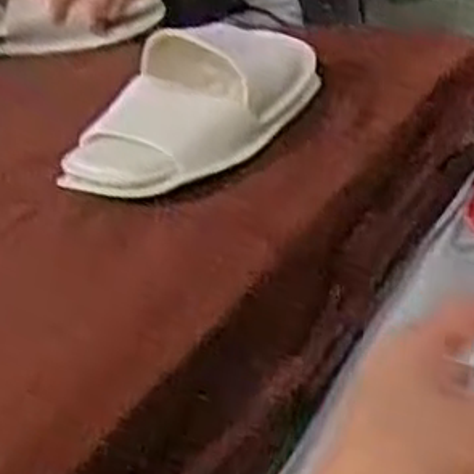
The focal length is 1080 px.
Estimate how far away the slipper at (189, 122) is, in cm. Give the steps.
Edges: (58, 183), (315, 52)
Real span across the view: about 20.7 cm
Span in pixels = sqrt((315 - 58)^2 + (183 - 52)^2) = 288 px
Depth = focal length * real span / span in pixels = 1080 * 20.7 / 288 = 77.6 cm
